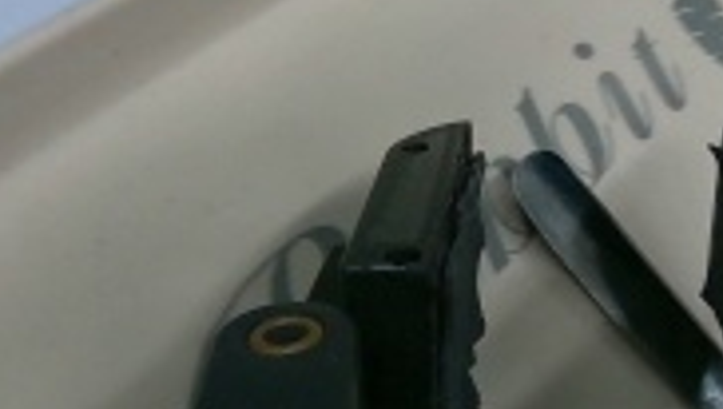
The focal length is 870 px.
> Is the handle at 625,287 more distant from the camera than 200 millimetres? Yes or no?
no
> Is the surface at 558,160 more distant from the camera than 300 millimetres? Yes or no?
no
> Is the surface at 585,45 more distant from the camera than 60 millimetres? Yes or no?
yes
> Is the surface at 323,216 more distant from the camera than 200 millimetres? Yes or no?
no
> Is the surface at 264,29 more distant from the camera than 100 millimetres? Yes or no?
yes
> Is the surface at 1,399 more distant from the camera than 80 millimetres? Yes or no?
yes
